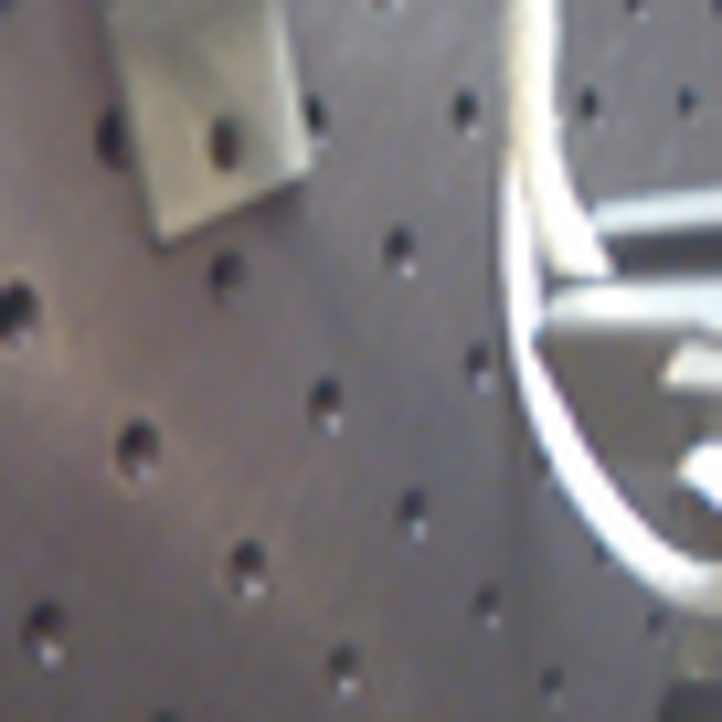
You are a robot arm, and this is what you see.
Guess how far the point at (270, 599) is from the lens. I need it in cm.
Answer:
17.6
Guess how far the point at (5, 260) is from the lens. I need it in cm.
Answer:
14.7
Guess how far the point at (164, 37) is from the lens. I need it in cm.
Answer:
15.7
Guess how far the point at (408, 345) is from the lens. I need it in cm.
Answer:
19.2
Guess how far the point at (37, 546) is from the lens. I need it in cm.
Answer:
15.2
